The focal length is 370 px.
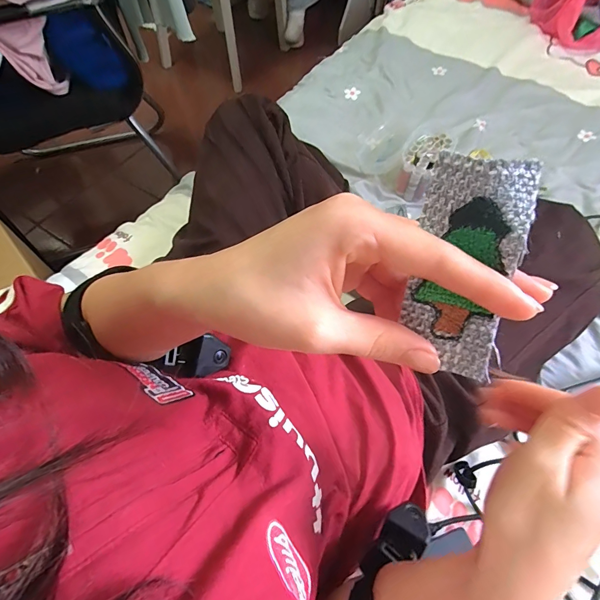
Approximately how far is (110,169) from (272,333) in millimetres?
1579

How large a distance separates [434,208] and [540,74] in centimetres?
100.1

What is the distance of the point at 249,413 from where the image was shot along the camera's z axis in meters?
0.239

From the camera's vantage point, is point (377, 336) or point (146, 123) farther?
point (146, 123)

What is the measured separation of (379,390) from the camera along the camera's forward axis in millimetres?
328

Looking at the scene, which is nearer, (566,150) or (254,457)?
(254,457)

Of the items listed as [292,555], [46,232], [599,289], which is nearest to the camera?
[292,555]

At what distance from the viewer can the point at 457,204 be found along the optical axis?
13.2cm

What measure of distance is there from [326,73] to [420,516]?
90.0 cm

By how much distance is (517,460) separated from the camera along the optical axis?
0.586ft

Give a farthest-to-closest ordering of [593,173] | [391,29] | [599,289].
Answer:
[391,29], [593,173], [599,289]

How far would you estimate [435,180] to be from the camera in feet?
0.444

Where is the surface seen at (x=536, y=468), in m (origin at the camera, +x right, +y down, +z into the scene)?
(0.111, 0.079, 0.172)

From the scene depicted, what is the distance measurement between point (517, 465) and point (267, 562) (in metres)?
0.130

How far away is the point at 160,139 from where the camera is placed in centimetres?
152.6

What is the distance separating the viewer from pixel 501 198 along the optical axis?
12.5 cm

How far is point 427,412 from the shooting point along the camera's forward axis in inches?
15.20

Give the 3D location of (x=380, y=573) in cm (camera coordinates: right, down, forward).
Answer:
(5.5, 18.7, 25.0)

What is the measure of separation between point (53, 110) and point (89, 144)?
0.602m

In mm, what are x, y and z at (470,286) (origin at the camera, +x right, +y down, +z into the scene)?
(60, -5, 129)

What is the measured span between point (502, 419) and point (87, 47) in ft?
3.333

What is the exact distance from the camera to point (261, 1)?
1.930 meters

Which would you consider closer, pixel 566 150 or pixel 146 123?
pixel 566 150
